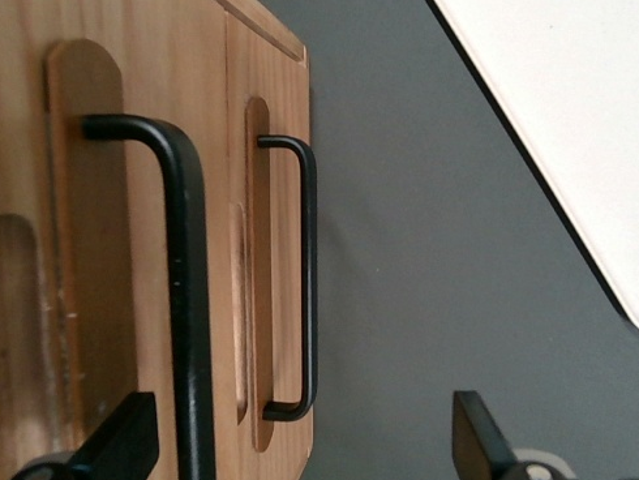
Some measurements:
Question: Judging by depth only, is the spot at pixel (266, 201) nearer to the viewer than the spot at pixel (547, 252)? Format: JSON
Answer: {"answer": true}

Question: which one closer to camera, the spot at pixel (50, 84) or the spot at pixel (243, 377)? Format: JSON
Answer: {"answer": "spot at pixel (50, 84)"}

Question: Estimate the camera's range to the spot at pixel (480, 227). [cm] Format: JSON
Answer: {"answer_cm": 39.1}

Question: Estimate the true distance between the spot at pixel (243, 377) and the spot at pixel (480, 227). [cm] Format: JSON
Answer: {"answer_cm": 21.9}

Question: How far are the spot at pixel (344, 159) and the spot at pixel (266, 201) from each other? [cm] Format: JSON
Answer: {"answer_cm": 12.9}

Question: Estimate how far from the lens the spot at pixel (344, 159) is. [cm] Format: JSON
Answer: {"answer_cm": 40.8}

